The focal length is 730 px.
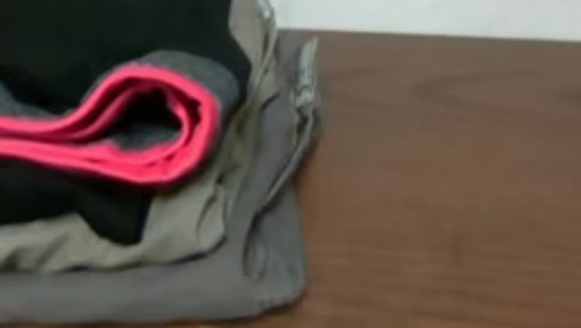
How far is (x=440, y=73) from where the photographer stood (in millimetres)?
550

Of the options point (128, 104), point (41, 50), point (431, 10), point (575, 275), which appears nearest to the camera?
point (128, 104)

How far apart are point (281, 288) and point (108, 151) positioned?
0.096m

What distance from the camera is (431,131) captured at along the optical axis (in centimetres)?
47.9

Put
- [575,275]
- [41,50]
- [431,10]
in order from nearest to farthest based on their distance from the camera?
[575,275] < [41,50] < [431,10]

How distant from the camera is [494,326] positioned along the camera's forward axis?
13.05 inches

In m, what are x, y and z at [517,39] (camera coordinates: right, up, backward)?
(0.195, 0.107, -0.603)

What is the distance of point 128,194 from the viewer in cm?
31.4

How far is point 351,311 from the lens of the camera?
343 millimetres

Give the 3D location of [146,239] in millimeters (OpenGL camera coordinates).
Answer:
(-59, -31, -317)

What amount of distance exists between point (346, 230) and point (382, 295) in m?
0.052

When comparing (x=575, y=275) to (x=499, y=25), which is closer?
(x=575, y=275)

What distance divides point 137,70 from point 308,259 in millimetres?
134

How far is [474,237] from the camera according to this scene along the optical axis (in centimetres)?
38.5

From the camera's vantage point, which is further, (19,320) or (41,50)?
(41,50)

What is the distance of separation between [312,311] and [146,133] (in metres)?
0.111

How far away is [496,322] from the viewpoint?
33.3 cm

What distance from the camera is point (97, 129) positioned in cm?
31.6

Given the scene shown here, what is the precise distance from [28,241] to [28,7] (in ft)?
0.540

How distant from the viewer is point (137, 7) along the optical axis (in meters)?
0.434

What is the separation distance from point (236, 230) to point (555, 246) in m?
0.171

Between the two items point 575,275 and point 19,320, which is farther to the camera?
point 575,275

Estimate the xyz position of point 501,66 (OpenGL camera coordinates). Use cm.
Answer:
(16.8, 7.7, -56.1)
